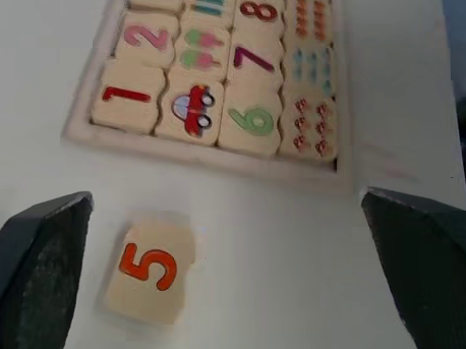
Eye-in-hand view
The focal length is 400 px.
Q: Can you tell whether the tile located at <153, 270> is broader than 6cm? Yes or no?
A: no
Q: Find which of the tile located at <153, 270> and the board located at <200, 153> lies farther from the camera. Tell me briefly.
A: That would be the board.
Q: Along whichever side is longest, how long is the tile located at <153, 270>? Tell me briefly.
A: It measures roughly 3.9cm.
